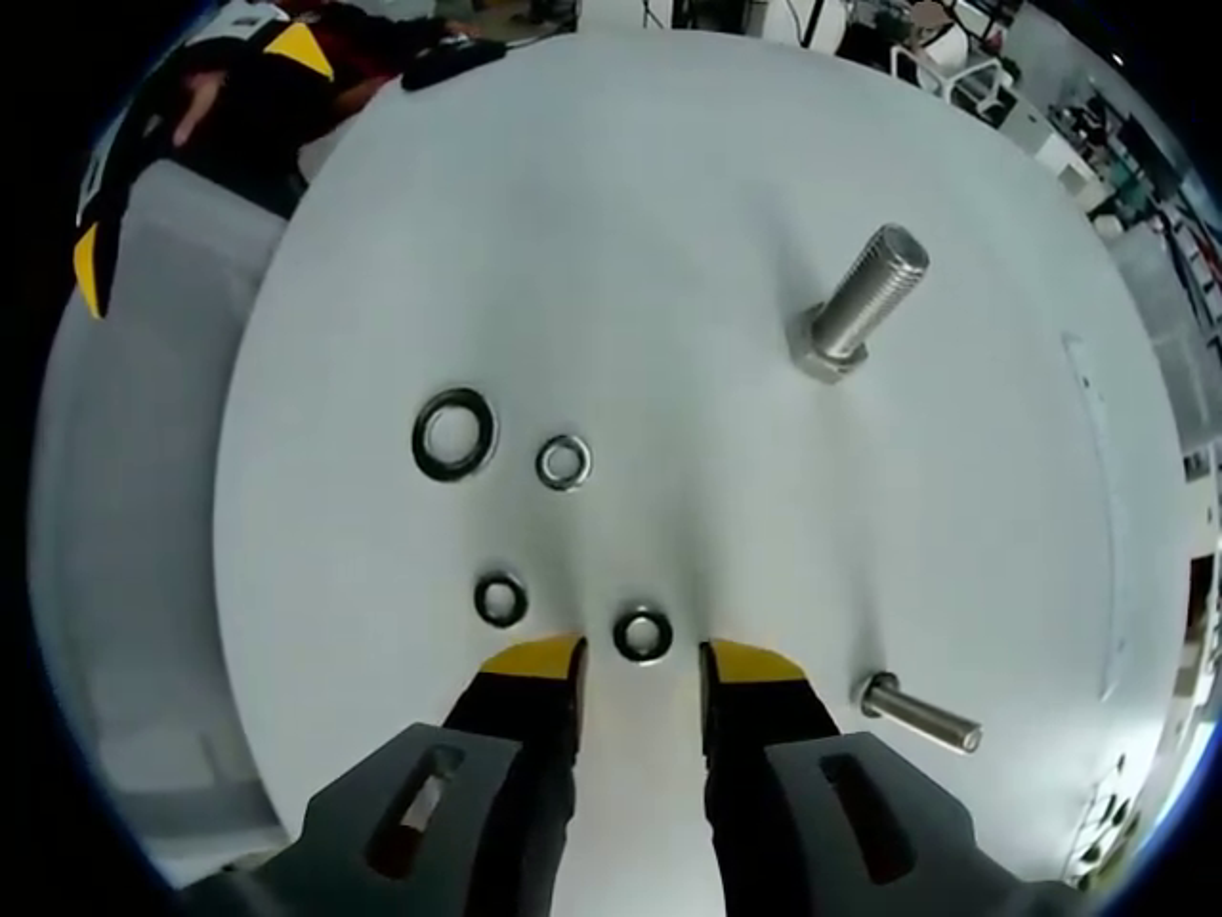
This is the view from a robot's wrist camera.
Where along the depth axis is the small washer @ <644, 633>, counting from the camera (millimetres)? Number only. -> 122
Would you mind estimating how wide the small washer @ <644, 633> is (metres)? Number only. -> 0.018
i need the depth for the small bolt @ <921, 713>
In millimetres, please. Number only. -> 81
